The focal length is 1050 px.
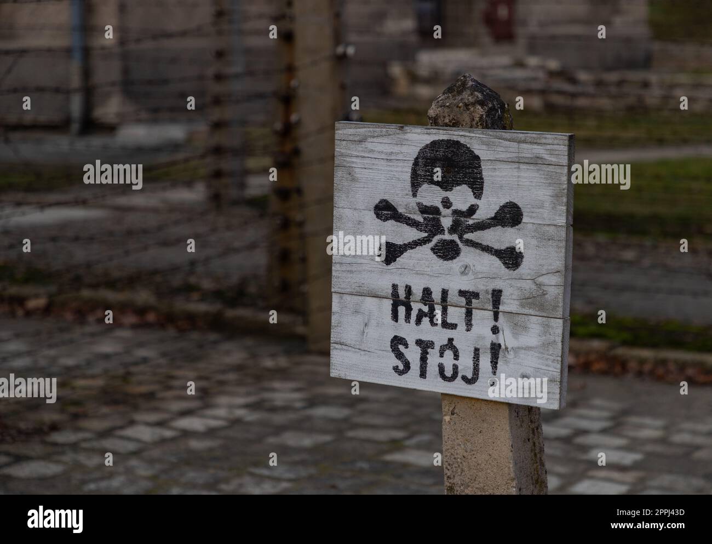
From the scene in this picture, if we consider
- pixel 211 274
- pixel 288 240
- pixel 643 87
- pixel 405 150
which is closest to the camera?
pixel 405 150

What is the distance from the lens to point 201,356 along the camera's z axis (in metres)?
6.74

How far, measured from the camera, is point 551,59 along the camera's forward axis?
23672 millimetres

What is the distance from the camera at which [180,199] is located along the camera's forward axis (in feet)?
40.1

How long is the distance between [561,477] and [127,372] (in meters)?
2.86

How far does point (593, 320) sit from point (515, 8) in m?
18.8

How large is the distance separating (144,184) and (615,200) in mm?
5801

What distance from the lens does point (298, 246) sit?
7328 mm

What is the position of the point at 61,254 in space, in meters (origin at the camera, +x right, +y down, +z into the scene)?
(-2.70, -0.16, 9.59)

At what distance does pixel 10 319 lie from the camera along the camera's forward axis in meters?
7.56

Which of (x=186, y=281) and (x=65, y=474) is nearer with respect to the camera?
(x=65, y=474)

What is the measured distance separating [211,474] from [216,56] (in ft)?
20.6

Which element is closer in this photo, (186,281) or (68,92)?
(68,92)

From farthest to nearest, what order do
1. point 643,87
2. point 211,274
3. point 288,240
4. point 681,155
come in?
point 643,87
point 681,155
point 211,274
point 288,240

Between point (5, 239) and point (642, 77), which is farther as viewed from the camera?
point (642, 77)

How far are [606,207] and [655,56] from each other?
16.9 metres

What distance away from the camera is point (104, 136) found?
57.3ft

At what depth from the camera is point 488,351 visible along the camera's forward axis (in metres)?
2.64

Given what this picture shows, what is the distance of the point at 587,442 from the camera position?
5.21 meters

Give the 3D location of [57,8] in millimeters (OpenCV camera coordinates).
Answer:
(-5206, -4599, 18281)

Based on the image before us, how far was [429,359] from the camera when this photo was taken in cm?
269

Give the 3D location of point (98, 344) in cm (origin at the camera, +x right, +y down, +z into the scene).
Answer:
(-171, 48, 695)

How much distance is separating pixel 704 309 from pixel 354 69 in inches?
640
